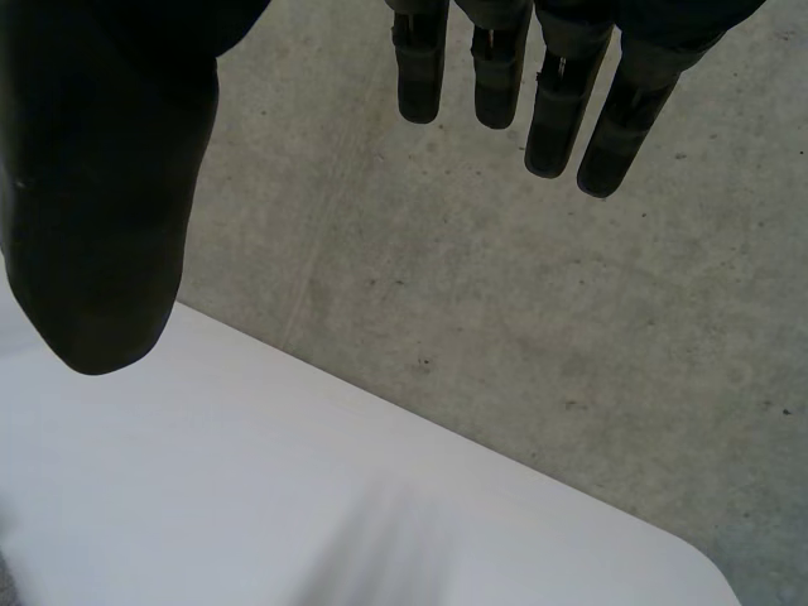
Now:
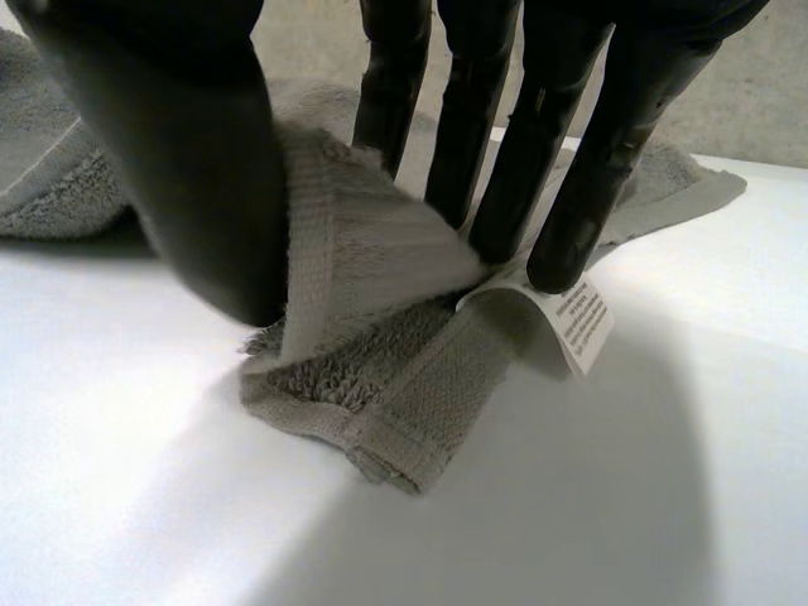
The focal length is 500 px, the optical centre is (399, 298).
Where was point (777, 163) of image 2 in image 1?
[494, 449]
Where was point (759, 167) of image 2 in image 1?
[479, 454]
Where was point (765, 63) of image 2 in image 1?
[493, 373]
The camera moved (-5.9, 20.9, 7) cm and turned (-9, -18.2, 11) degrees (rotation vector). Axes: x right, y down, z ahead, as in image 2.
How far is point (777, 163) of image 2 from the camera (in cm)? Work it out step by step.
Same point in image 1: (494, 449)
Lens distortion: small
Without the rotation = (494, 449) rotated by (9, 18.2, -11) degrees = (692, 341)
Shift in y = 341 - 163 = 178 px
Pixels from centre = 341 - 298 = 43 px
Depth = (focal length * move down - pixels from centre * move ahead) / shift = (500 * 20.9 - 43 * 7) / 178 = (10450 - 301) / 178 = 10149 / 178 = 57.0 cm
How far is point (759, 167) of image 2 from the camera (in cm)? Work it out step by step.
Same point in image 1: (479, 454)
Lens distortion: small
Without the rotation = (479, 454) rotated by (9, 18.2, -11) degrees = (674, 349)
Shift in y = 349 - 167 = 182 px
Pixels from centre = 349 - 298 = 51 px
Depth = (focal length * move down - pixels from centre * move ahead) / shift = (500 * 20.9 - 51 * 7) / 182 = (10450 - 357) / 182 = 10093 / 182 = 55.5 cm
